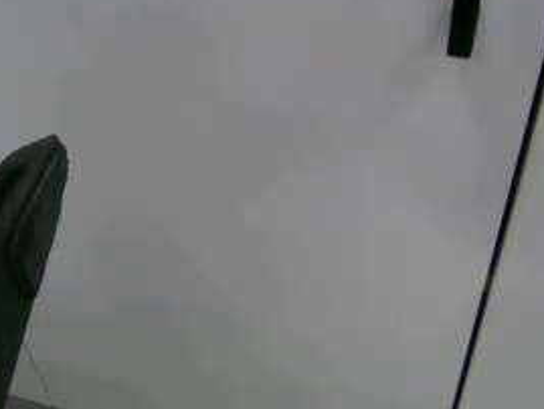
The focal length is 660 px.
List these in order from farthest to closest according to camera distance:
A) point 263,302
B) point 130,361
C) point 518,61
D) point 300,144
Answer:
point 130,361
point 263,302
point 300,144
point 518,61

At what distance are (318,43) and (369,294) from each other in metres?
0.177

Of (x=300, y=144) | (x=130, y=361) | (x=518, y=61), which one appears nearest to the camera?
(x=518, y=61)

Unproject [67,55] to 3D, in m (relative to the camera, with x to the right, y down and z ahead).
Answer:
(-0.114, -0.083, 0.365)

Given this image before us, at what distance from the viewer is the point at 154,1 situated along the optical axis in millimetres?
323

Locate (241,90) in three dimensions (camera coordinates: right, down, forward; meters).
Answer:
(-0.016, -0.060, 0.343)

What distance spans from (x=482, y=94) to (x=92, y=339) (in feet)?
1.352

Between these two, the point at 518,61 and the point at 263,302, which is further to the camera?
the point at 263,302

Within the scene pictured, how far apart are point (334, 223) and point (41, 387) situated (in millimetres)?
451

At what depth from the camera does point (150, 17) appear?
1.082 feet

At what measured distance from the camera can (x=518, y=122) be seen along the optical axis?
307mm

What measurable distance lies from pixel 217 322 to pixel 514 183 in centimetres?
25.0

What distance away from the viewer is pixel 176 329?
51.9cm

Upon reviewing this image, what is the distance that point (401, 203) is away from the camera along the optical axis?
0.361 metres

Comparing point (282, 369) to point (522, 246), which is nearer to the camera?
point (522, 246)

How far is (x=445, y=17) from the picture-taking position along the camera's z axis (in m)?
0.282

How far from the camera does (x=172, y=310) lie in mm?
503

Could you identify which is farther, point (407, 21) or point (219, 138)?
point (219, 138)

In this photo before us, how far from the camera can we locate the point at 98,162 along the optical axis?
0.417 m

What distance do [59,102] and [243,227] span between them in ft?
0.441

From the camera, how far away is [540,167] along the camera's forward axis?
0.320 m

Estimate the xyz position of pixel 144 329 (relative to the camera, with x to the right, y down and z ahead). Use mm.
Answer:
(-103, 100, 535)

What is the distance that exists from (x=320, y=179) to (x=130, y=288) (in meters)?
0.205
